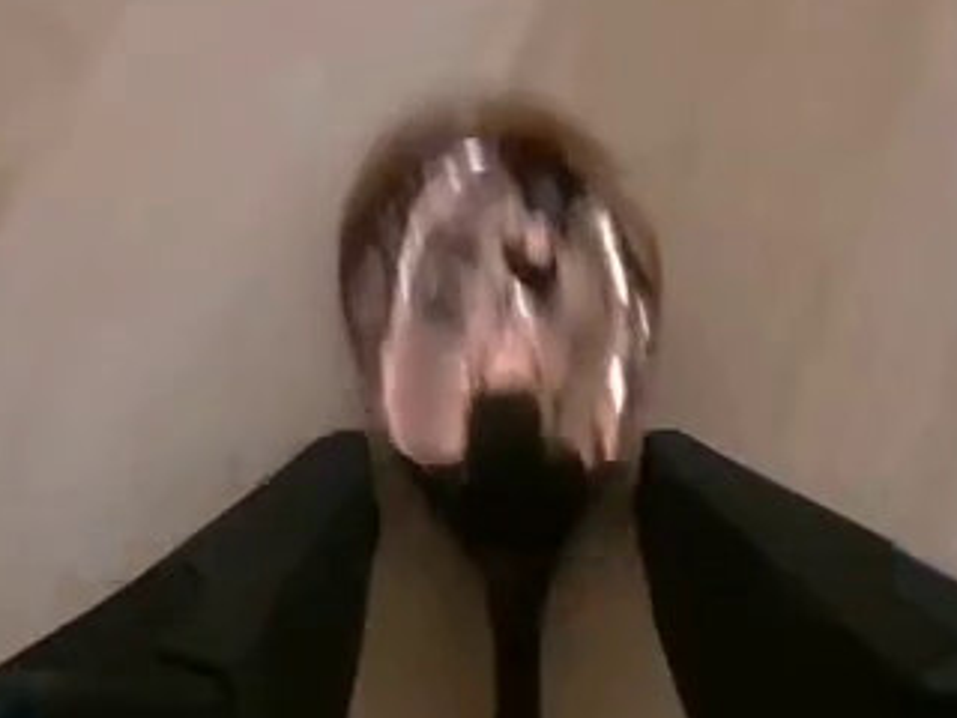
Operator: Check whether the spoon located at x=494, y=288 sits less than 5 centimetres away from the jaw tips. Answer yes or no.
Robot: yes
